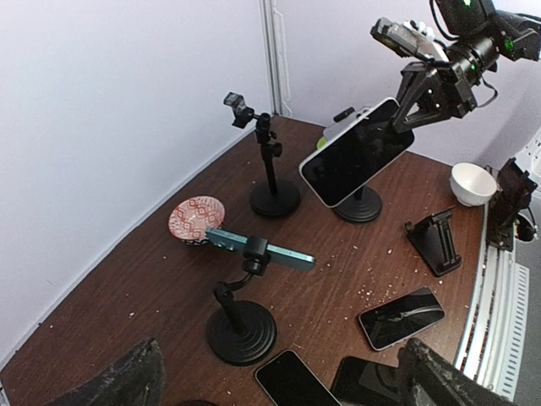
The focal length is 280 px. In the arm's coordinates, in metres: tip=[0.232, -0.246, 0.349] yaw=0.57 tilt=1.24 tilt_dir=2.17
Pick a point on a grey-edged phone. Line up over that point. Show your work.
Grey-edged phone: at (368, 144)
Going straight down, the gripper lands: below the picture
Gap right in the picture: about 0.099 m
Gap up in the picture: about 0.258 m
Picture right, in the arm's axes = (cos(yaw), sin(yaw)) = (cos(0.57), sin(0.57)) = (0.842, 0.540)
Picture up, in the arm's axes = (-sin(yaw), cos(yaw)) = (-0.540, 0.842)
Move = gap right * picture right + gap up * picture up = 0.099 * (0.842, 0.540) + 0.258 * (-0.540, 0.842) = (-0.056, 0.271) m
Target = tip + move = (0.232, -0.246) + (-0.056, 0.271) = (0.176, 0.025) m
Length of the move = sqrt((-0.056)^2 + 0.271^2) = 0.277 m
Lined up to begin with (within 0.02 m)? 0.277 >= 0.02, so no
